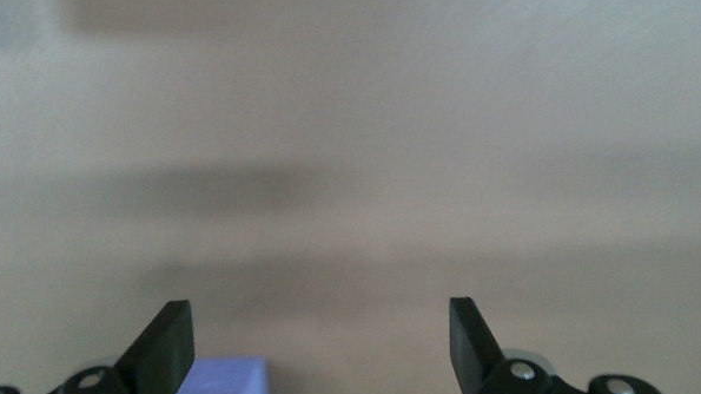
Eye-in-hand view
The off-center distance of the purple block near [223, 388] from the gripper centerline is 6.8 centimeters to the left.
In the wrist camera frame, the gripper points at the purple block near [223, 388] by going down.
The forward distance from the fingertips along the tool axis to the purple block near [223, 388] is 10.5 centimeters.
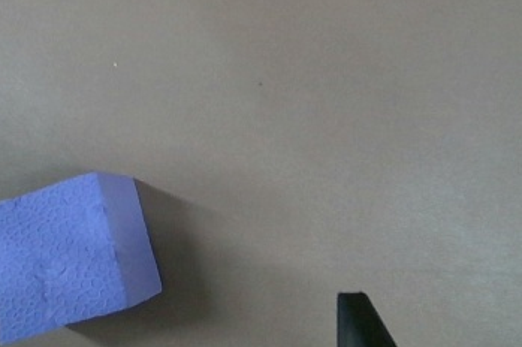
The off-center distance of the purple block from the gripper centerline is 4.7 centimeters to the left.
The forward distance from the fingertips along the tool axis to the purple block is 7.4 centimeters.
